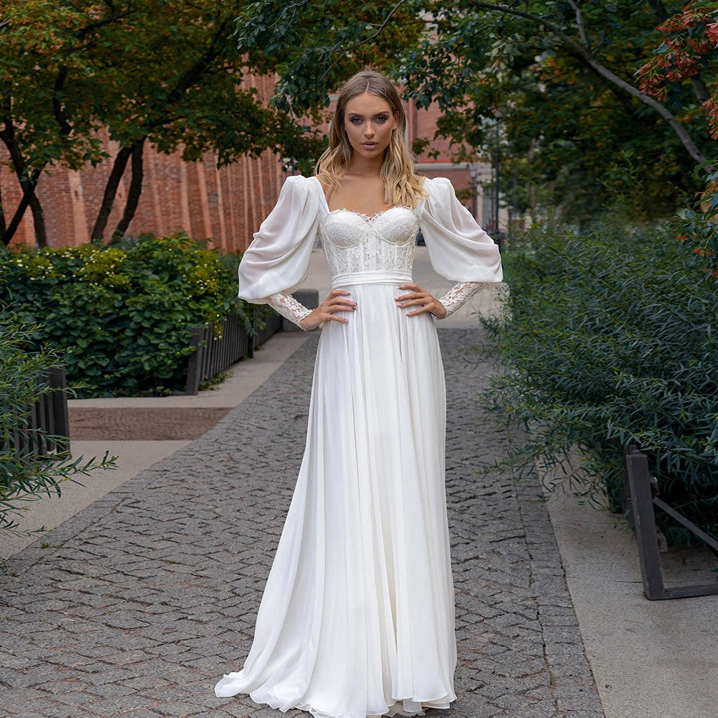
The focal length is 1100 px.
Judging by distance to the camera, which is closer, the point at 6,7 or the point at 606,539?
the point at 606,539

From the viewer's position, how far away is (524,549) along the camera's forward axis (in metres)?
6.03

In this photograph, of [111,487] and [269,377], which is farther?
[269,377]

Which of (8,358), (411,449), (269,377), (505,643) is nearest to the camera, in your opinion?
(411,449)

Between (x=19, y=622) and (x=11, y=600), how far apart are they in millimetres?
345

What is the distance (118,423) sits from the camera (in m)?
10.2

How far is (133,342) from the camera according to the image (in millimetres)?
11711

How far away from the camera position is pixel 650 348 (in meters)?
5.25

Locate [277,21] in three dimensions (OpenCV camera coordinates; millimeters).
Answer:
(-616, -2552, 8281)

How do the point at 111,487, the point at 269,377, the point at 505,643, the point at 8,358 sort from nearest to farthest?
the point at 505,643, the point at 8,358, the point at 111,487, the point at 269,377

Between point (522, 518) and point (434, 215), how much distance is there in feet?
10.7

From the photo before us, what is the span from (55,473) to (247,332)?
386 inches

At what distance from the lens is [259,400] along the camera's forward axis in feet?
37.8

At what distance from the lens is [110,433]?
382 inches

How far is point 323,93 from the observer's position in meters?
9.32

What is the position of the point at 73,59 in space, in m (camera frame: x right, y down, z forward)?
(-2.93, -3.08, 11.26)

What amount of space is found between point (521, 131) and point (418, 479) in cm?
1082

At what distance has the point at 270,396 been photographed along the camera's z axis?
38.7 ft

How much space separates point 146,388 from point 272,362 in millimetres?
3138

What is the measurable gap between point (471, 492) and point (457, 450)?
1.37 meters

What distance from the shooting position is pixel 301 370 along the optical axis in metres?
13.9

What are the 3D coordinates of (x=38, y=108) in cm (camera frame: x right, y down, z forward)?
(-375, -294, 1283)

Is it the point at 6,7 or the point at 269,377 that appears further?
the point at 269,377
